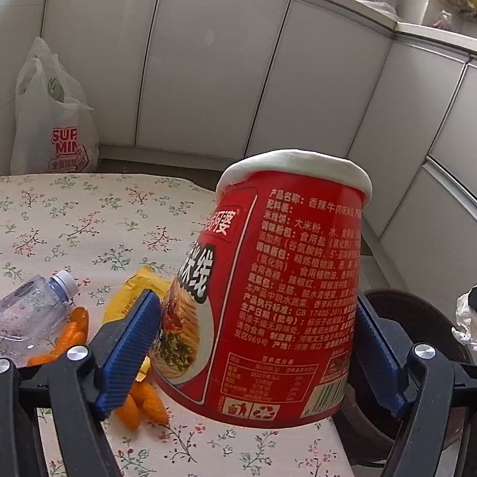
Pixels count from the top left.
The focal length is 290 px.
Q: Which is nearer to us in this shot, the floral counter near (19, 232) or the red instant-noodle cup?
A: the red instant-noodle cup
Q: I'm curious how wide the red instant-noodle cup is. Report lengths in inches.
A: approx. 2.4 inches
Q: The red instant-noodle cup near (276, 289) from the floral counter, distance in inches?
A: approx. 17.3 inches
